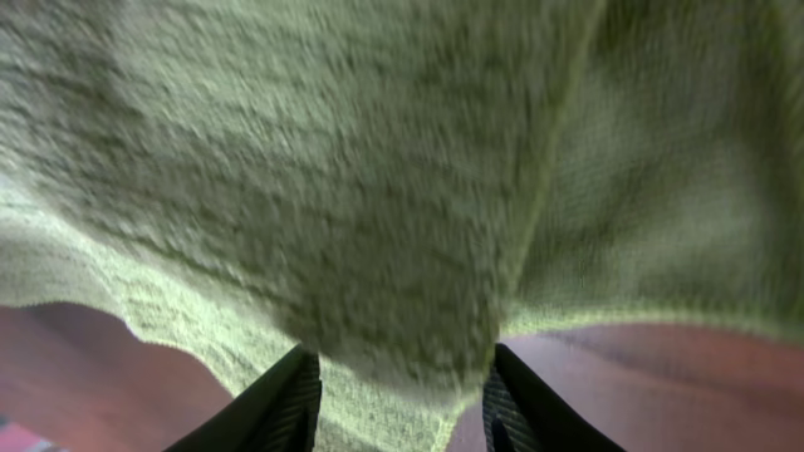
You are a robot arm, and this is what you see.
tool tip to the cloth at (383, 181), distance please About 4.5 cm.
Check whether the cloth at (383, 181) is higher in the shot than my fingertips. Yes.
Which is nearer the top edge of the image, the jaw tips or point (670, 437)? The jaw tips.
